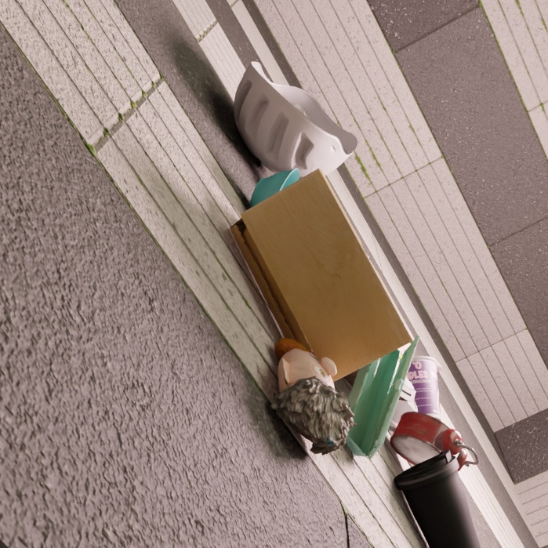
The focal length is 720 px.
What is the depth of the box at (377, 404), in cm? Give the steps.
Edges: (410, 342), (369, 458)
Actual span: about 17.6 cm
Span in the image = sqrt((410 - 369)^2 + (458 - 342)^2) = 123 px
Depth = focal length * actual span / span in the image = 720 * 17.6 / 123 = 103.0 cm
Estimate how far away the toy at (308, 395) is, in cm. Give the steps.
Edges: (285, 337), (328, 453)
Actual span: about 14.5 cm
Span in the image = sqrt((328 - 285)^2 + (453 - 337)^2) = 124 px
Depth = focal length * actual span / span in the image = 720 * 14.5 / 124 = 84.2 cm
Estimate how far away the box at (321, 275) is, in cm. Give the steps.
Edges: (271, 197), (364, 366)
Actual span: about 25.7 cm
Span in the image = sqrt((364 - 271)^2 + (366 - 197)^2) = 193 px
Depth = focal length * actual span / span in the image = 720 * 25.7 / 193 = 95.9 cm
